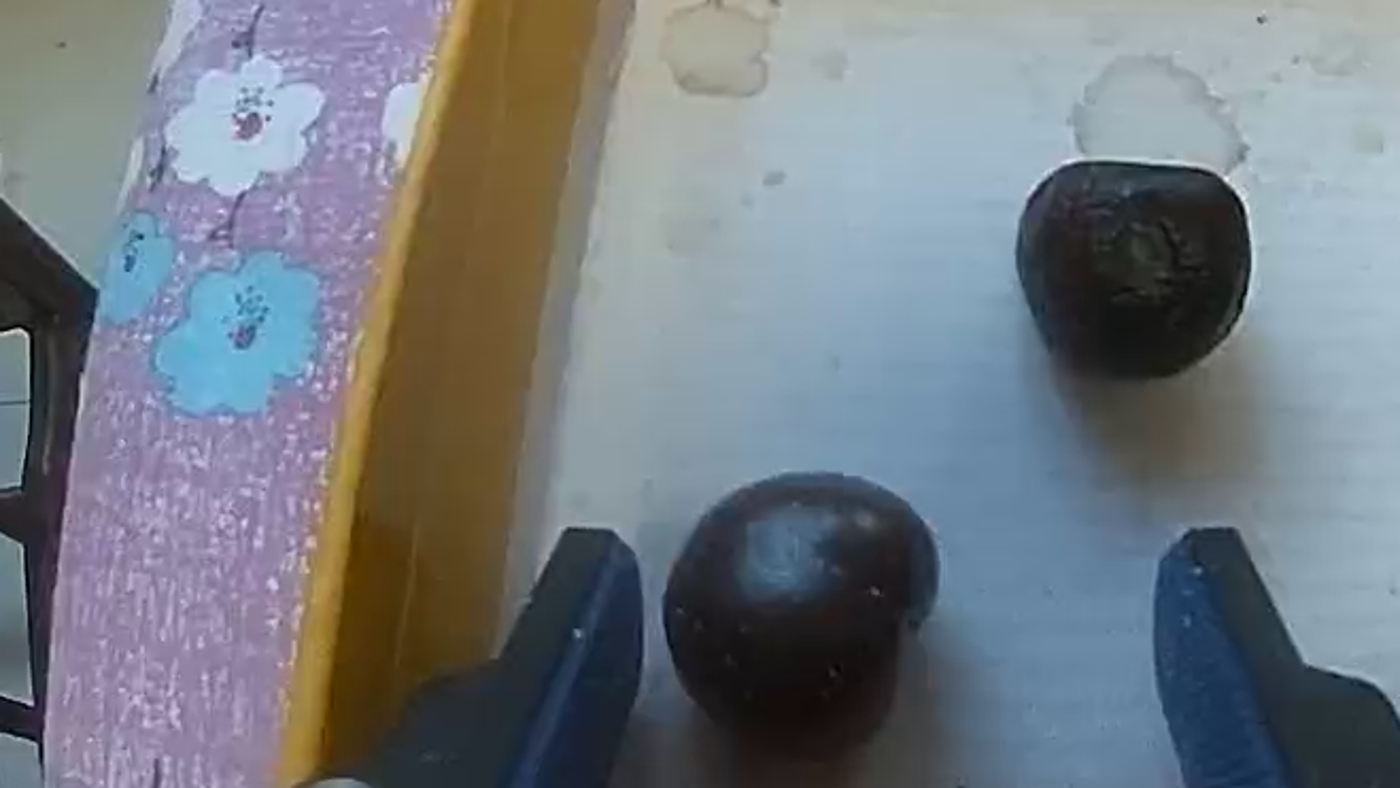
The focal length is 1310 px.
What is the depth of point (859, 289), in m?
0.152
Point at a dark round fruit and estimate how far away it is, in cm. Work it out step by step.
Pixel: (1129, 249)
Endpoints: (1018, 269), (1250, 269)
Size in pixels = 1250 - 1018 = 232 px
Physical size ~ 2.5 cm
Depth = focal length * physical size / size in pixels = 1310 * 2.5 / 232 = 14.1 cm
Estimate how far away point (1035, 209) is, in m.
0.141
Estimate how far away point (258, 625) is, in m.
0.133
